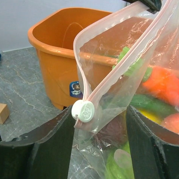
Horizontal alignment with the white slider at (82, 111) requires moving which way, left or right? Reply in plain English.
Going by the photo, left.

How far is the white slider at (82, 111) from me, looking through this camera? A rough figure will do. Reply in plain English.
Its depth is about 12 centimeters.

